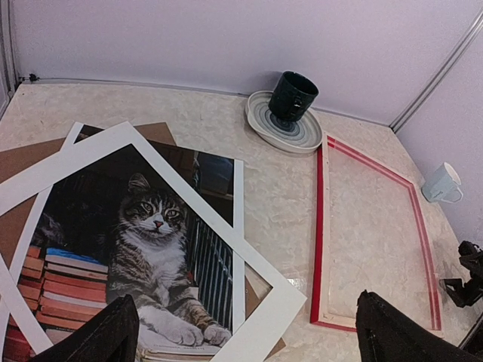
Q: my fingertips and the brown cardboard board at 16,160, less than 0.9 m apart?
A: Yes
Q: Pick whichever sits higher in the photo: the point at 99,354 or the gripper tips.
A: The gripper tips
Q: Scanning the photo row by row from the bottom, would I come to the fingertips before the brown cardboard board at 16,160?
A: Yes
